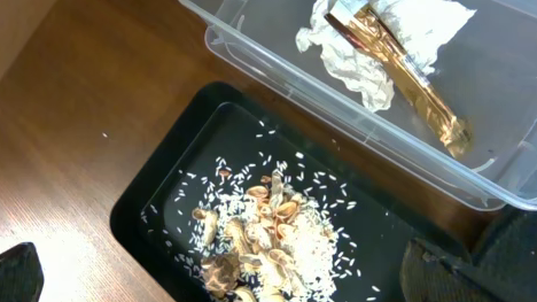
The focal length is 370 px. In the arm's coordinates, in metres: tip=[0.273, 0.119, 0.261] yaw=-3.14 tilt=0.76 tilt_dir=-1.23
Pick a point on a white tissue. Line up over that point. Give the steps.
White tissue: pixel (423, 17)
Spot straight below the gripper: (310, 234)
Gap right in the picture ≈ 0.108 m
Gap up in the picture ≈ 0.183 m
Picture right, in the arm's axes = (cos(yaw), sin(yaw)) = (cos(-3.14), sin(-3.14)) = (-1.000, -0.002)
Picture up, in the arm's axes = (-sin(yaw), cos(yaw)) = (0.002, -1.000)
Move = gap right × picture right + gap up × picture up = 0.108 × (-1.000, -0.002) + 0.183 × (0.002, -1.000) = (-0.108, -0.183) m
Goal = tip + move = (0.273, 0.119) + (-0.108, -0.183) = (0.165, -0.064) m
Length of the move = √((-0.108)² + (-0.183)²) = 0.212 m
Lined up already (within 0.02 m)? 0.212 ≥ 0.02, so no
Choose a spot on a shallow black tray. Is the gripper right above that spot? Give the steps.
Shallow black tray: pixel (217, 128)
Spot straight below the gripper: (310, 234)
Gap right in the picture ≈ -0.092 m
Gap up in the picture ≈ 0.107 m
Picture right, in the arm's axes = (cos(yaw), sin(yaw)) = (cos(-3.14), sin(-3.14)) = (-1.000, -0.002)
Picture up, in the arm's axes = (-sin(yaw), cos(yaw)) = (0.002, -1.000)
Move = gap right × picture right + gap up × picture up = -0.092 × (-1.000, -0.002) + 0.107 × (0.002, -1.000) = (0.092, -0.107) m
Goal = tip + move = (0.273, 0.119) + (0.092, -0.107) = (0.365, 0.012) m
Length of the move = √(0.092² + (-0.107)²) = 0.141 m
Lined up (within 0.02 m)? 0.141 ≥ 0.02, so no
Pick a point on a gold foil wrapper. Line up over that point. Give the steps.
Gold foil wrapper: pixel (365, 30)
Spot straight below the gripper: (310, 234)
Gap right in the picture ≈ 0.059 m
Gap up in the picture ≈ 0.173 m
Picture right, in the arm's axes = (cos(yaw), sin(yaw)) = (cos(-3.14), sin(-3.14)) = (-1.000, -0.002)
Picture up, in the arm's axes = (-sin(yaw), cos(yaw)) = (0.002, -1.000)
Move = gap right × picture right + gap up × picture up = 0.059 × (-1.000, -0.002) + 0.173 × (0.002, -1.000) = (-0.059, -0.173) m
Goal = tip + move = (0.273, 0.119) + (-0.059, -0.173) = (0.214, -0.054) m
Length of the move = √((-0.059)² + (-0.173)²) = 0.183 m
Lined up already (within 0.02 m)? 0.183 ≥ 0.02, so no
